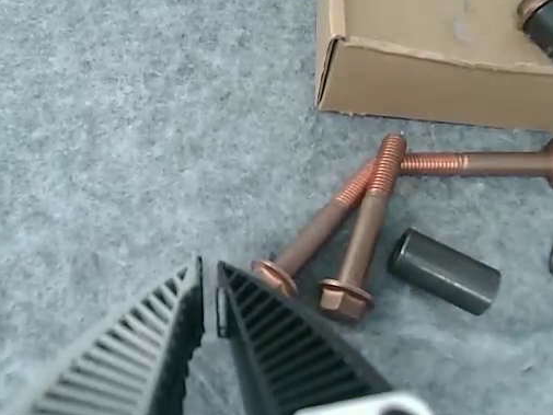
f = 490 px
Operator: How far do you reckon point 477,367 is from point 217,30, in millimetres? Say it as you would aloud.
Robot: one hundred seventy-two millimetres
Operator: What is the true 3D distance from point 10,7 to point 340,87, in millimetres? Say it as you would aloud.
Robot: one hundred sixty-seven millimetres
Operator: What's the distance from my viewpoint to point 347,260, in millimetres? Say it as you would aloud.
Robot: one hundred sixty-three millimetres
Operator: what depth is point 10,7 at
Measure in millimetres. Say it as you would aloud.
Robot: two hundred thirty-two millimetres
Operator: How do point 477,367 and point 340,87 compare, which is closer to the camera?
Robot: point 477,367
Operator: What's the depth to point 391,96, in millimetres? Say it as you would aloud.
Robot: one hundred ninety millimetres
Operator: does point 217,30 exceed 99 millimetres in distance from the camera
(Y/N)
Robot: Y
